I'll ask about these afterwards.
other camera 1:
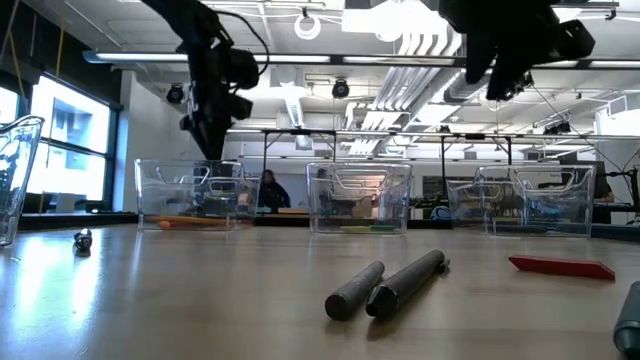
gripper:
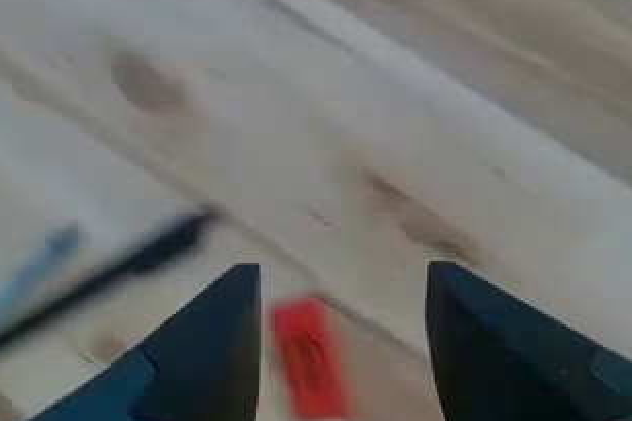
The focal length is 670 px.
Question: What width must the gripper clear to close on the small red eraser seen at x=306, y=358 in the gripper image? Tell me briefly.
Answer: That'd be about 2.5 centimeters.

